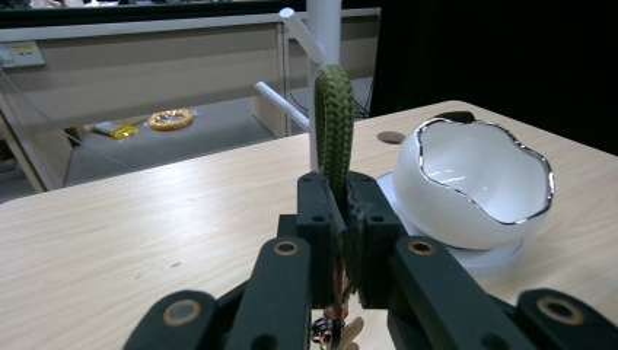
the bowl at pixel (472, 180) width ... 12.8 centimetres.
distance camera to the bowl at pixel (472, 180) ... 33.1 centimetres.
